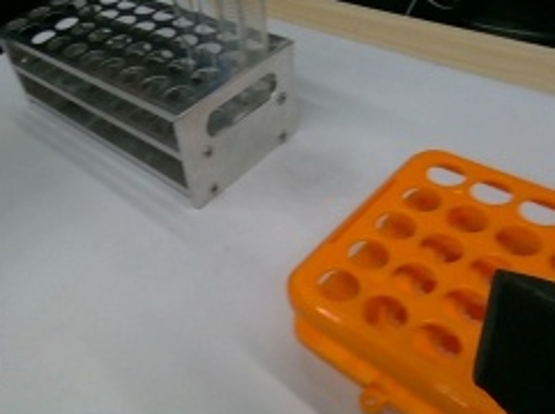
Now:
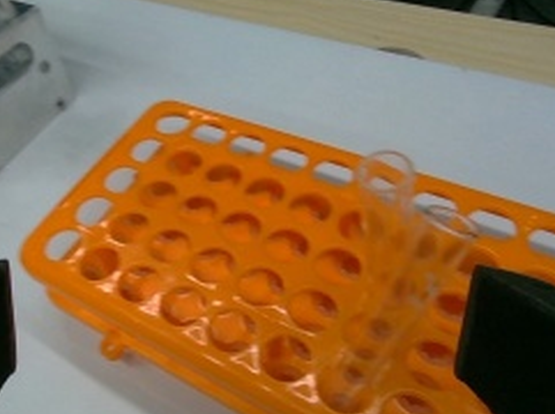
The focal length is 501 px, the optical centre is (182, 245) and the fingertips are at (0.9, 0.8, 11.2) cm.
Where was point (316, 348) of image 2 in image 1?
out of view
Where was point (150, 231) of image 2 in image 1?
[437, 283]
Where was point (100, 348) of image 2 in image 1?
[358, 401]
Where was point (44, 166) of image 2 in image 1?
[266, 195]
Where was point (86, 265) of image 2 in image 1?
[363, 309]
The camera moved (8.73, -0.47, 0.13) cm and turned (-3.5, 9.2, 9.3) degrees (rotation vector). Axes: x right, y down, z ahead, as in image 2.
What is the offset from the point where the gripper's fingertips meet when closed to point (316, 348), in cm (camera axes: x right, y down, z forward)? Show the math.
Match in image 1: out of view, so can't triangulate
Estimated depth ≈ 18.0 cm
Right of the camera = (x - centre x) · depth / focal length = (316 - 182) · 18.0 / 501 = 4.8 cm
Down from the camera = (y - centre y) · depth / focal length = (348 - 245) · 18.0 / 501 = 3.7 cm
Offset = (right, down, depth) - fingertips = (4.8, 3.7, 18.0) - (0.9, 0.8, 11.2) = (3.9, 2.9, 6.8) cm
Between the fingers? no
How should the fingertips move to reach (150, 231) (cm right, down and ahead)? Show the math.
Match in image 1: (437, 283)
Lens distortion: small
With the camera's turn undone = (437, 283) rotated by (3.5, -9.2, -9.3) degrees = (343, 218)
Parallax in x = 343 - 150 = 193 px
Pixels from centre = 343 - 182 = 161 px
Depth = (focal length · move right - pixels from centre · move ahead) / parallax = (501 · 8.73 - 161 · 0.13) / 193 = (4373.73 - 20.93) / 193 = 4352.8 / 193 = 22.6 cm
Right of the camera = (x - centre x) · depth / focal length = (150 - 182) · 22.6 / 501 = -1.4 cm
Down from the camera = (y - centre y) · depth / focal length = (231 - 245) · 22.6 / 501 = -0.6 cm
Offset = (right, down, depth) - fingertips = (-1.4, -0.6, 22.6) - (0.9, 0.8, 11.2) = (-2.3, -1.4, 11.4) cm
Between the fingers? no
